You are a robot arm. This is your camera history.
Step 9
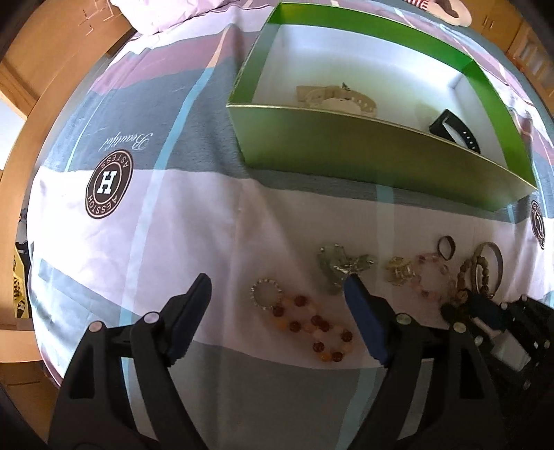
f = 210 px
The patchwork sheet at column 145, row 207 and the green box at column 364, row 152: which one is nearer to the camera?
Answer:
green box
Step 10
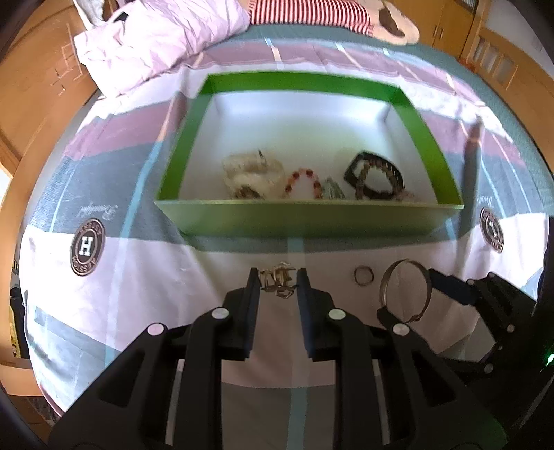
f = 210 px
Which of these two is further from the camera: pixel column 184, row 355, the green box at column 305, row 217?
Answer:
green box at column 305, row 217
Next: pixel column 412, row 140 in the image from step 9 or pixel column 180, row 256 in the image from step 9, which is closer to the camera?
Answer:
pixel column 412, row 140 in the image from step 9
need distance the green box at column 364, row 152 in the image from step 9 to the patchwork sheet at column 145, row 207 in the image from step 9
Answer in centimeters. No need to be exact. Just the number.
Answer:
18
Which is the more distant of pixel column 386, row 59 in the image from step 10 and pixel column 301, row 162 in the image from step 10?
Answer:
pixel column 386, row 59 in the image from step 10
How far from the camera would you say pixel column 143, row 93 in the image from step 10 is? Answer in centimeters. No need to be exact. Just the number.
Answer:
35
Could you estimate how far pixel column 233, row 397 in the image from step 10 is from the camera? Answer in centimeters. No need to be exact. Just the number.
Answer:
14
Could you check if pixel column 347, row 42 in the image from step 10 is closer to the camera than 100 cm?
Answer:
Yes
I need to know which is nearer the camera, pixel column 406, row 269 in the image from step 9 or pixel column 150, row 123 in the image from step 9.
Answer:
pixel column 406, row 269 in the image from step 9
